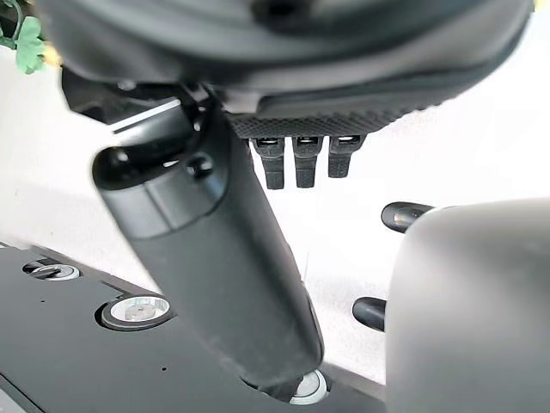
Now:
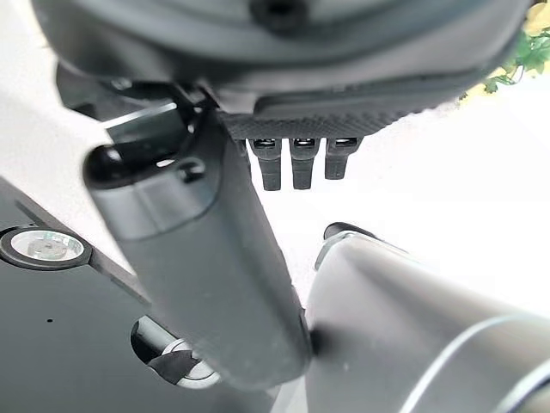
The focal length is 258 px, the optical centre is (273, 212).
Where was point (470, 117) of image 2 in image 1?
hidden
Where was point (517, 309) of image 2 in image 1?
out of view
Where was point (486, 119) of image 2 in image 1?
hidden
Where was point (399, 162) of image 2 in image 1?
[434, 122]
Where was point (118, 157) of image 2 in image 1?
on the gripper
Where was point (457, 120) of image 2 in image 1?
hidden
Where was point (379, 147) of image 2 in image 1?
hidden
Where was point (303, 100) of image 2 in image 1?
on the gripper
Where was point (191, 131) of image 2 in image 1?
on the gripper
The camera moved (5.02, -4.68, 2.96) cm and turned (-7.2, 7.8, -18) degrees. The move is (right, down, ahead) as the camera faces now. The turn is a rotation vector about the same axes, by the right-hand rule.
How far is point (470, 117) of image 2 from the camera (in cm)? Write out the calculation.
Match in image 1: hidden, so can't triangulate
Depth ≈ 44.3 cm
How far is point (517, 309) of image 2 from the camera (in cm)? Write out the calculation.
Match in image 1: out of view, so can't triangulate
Depth ≈ 8.4 cm
